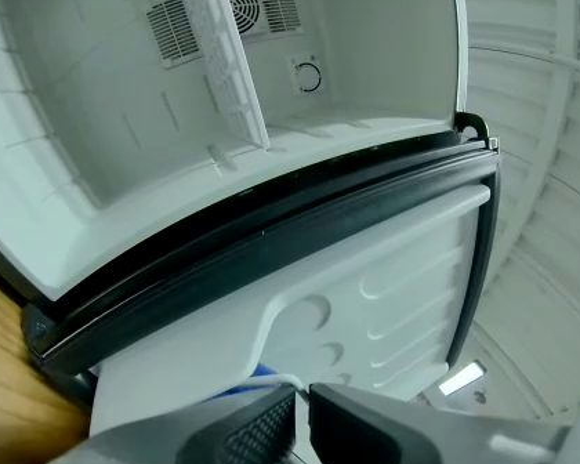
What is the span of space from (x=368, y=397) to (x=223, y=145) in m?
0.272

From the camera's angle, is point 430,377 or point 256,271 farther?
point 430,377

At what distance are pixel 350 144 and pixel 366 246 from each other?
0.294 feet

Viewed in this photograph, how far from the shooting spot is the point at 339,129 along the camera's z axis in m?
0.187

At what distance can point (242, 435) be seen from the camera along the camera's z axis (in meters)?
0.051

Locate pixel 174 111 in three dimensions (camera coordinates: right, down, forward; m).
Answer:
(-0.161, -0.177, 0.269)

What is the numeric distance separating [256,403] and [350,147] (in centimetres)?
18.4

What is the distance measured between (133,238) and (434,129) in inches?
11.28

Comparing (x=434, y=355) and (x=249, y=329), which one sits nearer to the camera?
(x=249, y=329)

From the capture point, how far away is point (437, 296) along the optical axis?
0.664ft

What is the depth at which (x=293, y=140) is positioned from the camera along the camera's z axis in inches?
7.25

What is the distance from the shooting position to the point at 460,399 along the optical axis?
64.32 inches

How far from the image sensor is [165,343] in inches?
4.04

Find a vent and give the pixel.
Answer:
(246,10)

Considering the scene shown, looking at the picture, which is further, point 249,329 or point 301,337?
point 301,337

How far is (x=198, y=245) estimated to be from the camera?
11.1 centimetres

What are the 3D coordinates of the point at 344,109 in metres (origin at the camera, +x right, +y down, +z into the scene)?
(0.072, -0.170, 0.272)

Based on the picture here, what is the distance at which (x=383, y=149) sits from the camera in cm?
17.2
